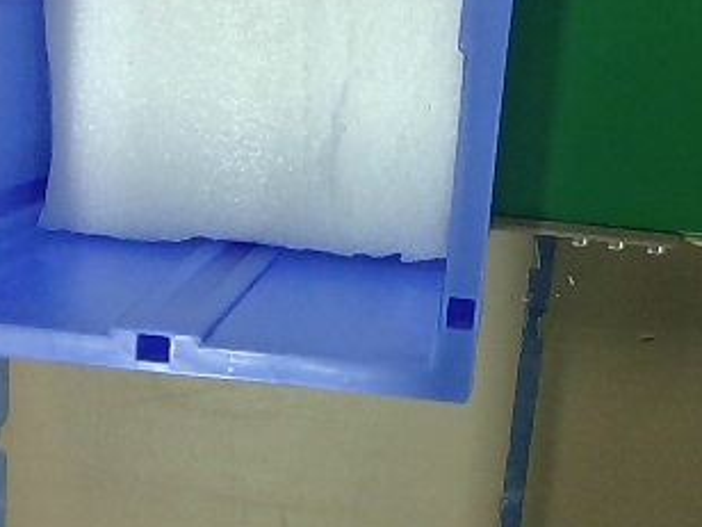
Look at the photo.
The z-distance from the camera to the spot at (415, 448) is 49.2cm.
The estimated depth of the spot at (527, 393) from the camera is 47.8cm.
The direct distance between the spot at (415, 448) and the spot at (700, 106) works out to 20.6cm.
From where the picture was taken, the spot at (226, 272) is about 42.3cm away.
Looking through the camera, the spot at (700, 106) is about 38.1cm away.
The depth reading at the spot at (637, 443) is 47.8cm.
